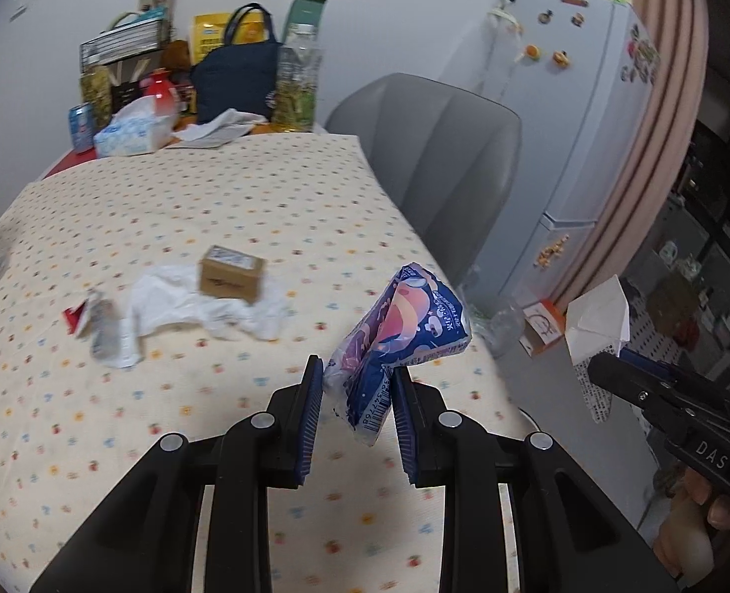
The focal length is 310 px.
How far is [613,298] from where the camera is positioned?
0.458 feet

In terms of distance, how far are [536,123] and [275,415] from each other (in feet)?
3.76

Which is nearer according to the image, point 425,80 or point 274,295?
point 274,295

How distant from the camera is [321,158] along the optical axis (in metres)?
0.45

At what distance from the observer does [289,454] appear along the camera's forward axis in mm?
70

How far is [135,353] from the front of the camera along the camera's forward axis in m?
0.17

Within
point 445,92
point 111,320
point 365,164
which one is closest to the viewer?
point 111,320

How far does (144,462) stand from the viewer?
5.3 centimetres

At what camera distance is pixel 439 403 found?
9.1 centimetres

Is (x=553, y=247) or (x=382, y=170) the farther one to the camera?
(x=553, y=247)

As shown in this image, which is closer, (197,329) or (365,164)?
(197,329)

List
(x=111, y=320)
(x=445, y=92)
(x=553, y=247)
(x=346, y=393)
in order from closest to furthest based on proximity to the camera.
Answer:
(x=346, y=393) < (x=111, y=320) < (x=445, y=92) < (x=553, y=247)

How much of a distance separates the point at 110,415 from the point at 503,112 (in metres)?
0.75

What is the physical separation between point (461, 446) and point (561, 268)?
1428mm

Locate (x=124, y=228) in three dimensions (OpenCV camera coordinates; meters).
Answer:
(-0.268, -0.074, 0.258)

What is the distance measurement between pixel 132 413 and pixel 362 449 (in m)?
0.15

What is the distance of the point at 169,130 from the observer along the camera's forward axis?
1.404ft

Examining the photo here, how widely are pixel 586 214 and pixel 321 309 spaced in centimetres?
120.8

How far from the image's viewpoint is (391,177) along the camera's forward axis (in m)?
0.70

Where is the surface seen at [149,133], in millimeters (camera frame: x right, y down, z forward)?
(-362, -274, 366)

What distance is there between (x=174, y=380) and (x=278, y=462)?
5.76 inches

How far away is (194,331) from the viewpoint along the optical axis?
199 millimetres

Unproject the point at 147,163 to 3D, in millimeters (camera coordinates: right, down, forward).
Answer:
(-352, -214, 369)
